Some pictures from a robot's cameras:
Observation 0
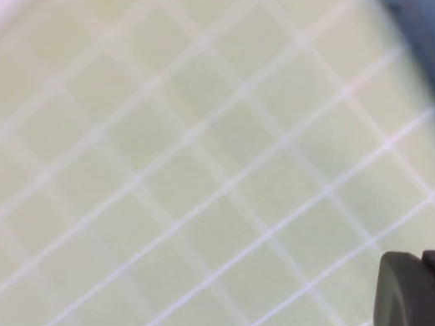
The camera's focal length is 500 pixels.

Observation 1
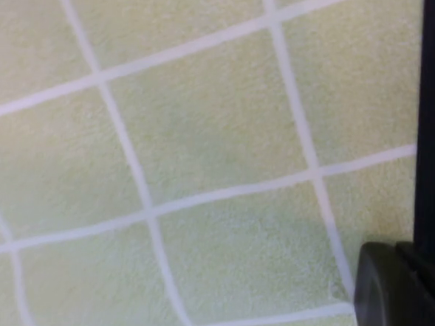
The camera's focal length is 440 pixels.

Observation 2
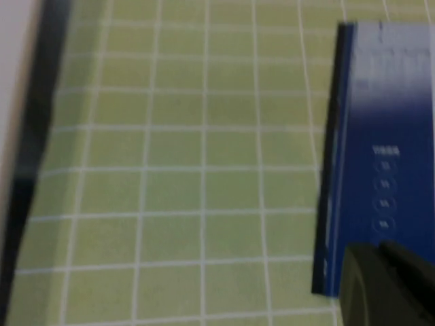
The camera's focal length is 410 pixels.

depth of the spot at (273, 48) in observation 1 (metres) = 0.110
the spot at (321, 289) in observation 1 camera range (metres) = 0.128
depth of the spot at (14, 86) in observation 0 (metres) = 0.384
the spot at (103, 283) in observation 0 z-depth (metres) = 0.373
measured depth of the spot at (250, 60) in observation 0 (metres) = 0.362
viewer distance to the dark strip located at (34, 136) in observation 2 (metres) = 0.384
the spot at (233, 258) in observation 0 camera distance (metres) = 0.360
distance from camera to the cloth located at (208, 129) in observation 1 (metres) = 0.119
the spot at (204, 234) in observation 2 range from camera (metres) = 0.341
